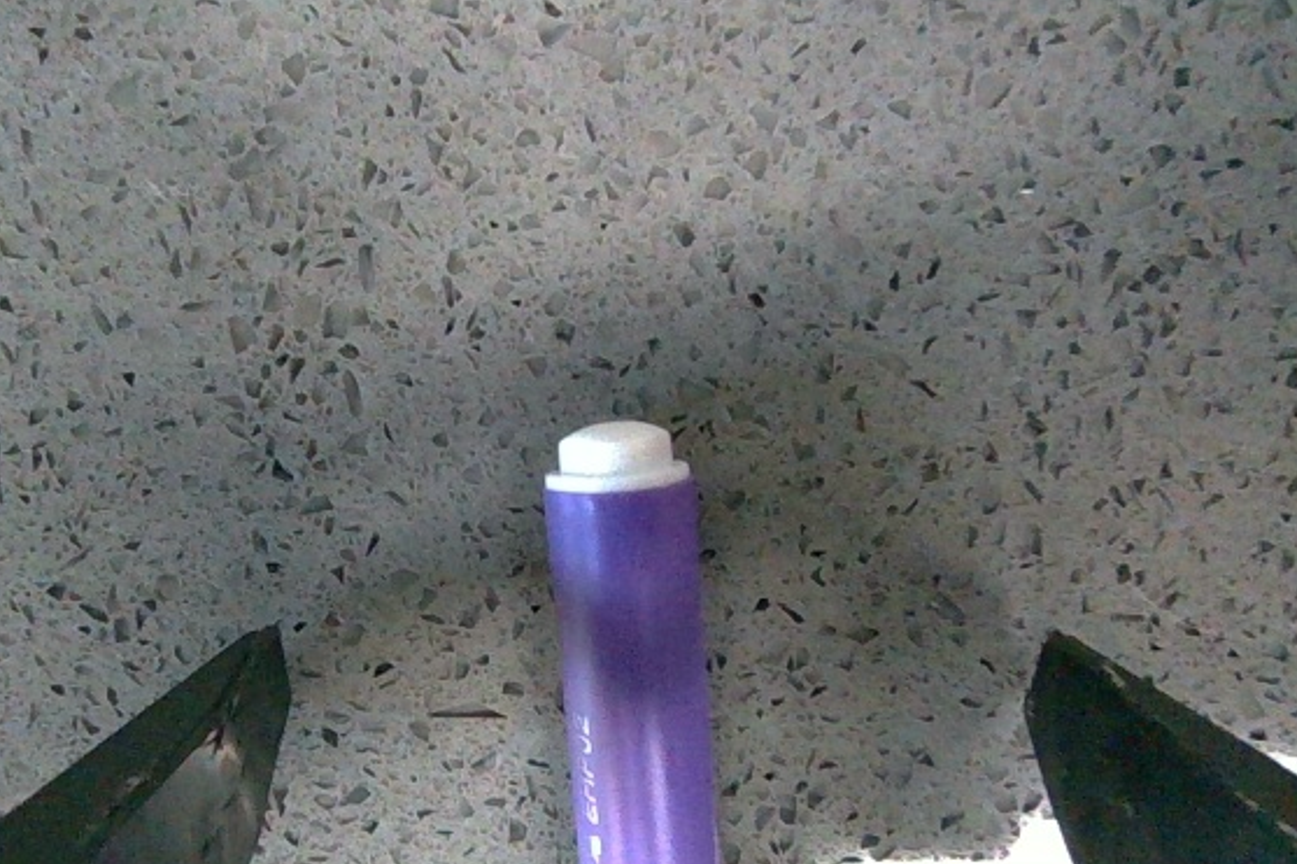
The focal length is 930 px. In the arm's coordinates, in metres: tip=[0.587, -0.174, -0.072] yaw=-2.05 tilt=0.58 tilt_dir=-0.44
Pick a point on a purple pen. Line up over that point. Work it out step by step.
Purple pen: pixel (622, 501)
Spot straight below the gripper: (644, 670)
Gap right in the image ≈ -0.004 m
Gap up in the image ≈ 0.018 m
Image right, in the arm's axes = (cos(yaw), sin(yaw)) = (cos(-2.05), sin(-2.05)) = (-0.461, -0.887)
Image up, in the arm's axes = (-sin(yaw), cos(yaw)) = (0.887, -0.461)
Move = gap right * image right + gap up * image up = -0.004 * (-0.461, -0.887) + 0.018 * (0.887, -0.461) = (0.018, -0.005) m
Target = tip + move = (0.587, -0.174) + (0.018, -0.005) = (0.605, -0.179) m
Length of the move = sqrt(0.018^2 + (-0.005)^2) = 0.019 m
Lined up to begin with (within 0.02 m)? 0.019 < 0.02, so yes
